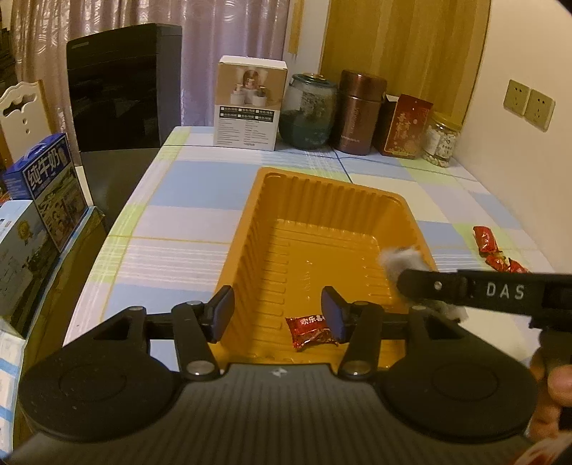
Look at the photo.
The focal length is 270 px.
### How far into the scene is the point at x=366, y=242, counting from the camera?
36.5 centimetres

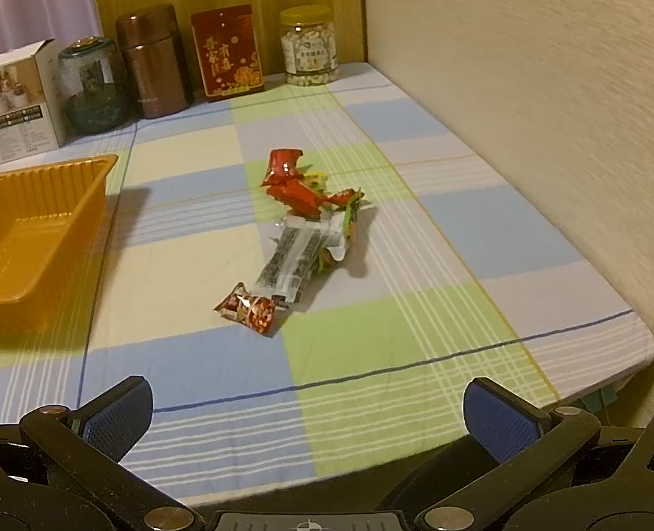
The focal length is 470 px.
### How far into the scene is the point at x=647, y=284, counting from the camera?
34.0 centimetres

